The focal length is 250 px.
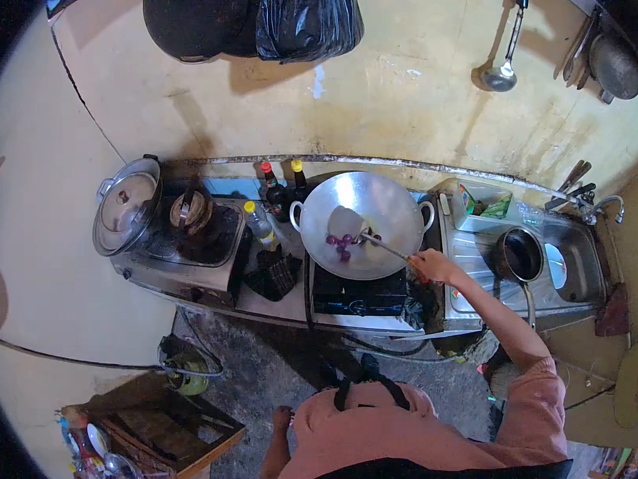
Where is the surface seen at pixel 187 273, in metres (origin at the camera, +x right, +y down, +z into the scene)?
(-0.457, 0.114, 0.754)

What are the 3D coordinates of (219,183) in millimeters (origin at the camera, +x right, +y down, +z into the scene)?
(-399, -221, 901)

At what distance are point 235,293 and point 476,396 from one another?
147.7cm

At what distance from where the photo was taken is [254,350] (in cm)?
121.2

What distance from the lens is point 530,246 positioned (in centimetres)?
57.7

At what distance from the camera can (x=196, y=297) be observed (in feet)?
2.477

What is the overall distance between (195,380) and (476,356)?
4.488 ft

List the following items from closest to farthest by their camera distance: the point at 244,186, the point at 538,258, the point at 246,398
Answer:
the point at 538,258
the point at 244,186
the point at 246,398

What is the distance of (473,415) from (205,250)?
5.590 feet

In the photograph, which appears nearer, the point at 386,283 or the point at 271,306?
the point at 386,283

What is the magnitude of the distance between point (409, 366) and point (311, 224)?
3.305ft

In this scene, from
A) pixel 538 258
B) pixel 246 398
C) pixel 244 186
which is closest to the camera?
pixel 538 258

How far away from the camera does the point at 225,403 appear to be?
3.414 ft

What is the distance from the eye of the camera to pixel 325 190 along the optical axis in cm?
71.4

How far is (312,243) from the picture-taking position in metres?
0.658

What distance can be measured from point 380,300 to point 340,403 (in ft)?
1.189

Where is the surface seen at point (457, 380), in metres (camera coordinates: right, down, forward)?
(0.799, 0.837, 1.100)

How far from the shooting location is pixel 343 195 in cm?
74.3

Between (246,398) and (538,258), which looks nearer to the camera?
(538,258)

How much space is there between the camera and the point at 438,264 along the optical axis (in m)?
0.407

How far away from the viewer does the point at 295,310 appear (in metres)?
0.777

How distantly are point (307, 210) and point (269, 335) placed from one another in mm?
858
